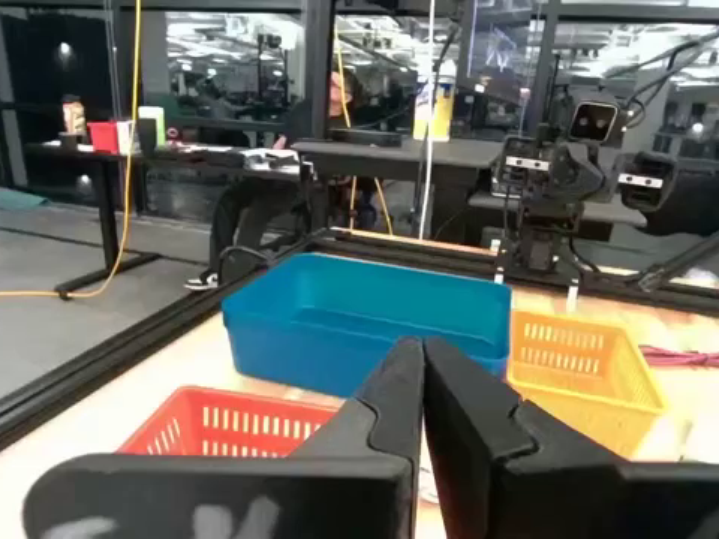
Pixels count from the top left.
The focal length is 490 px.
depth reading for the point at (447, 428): 8 cm.
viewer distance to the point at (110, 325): 214 cm.
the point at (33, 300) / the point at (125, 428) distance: 243 cm.
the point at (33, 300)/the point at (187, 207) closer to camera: The point at (33, 300).
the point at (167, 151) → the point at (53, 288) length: 102 cm.
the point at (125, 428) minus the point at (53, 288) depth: -213 cm.
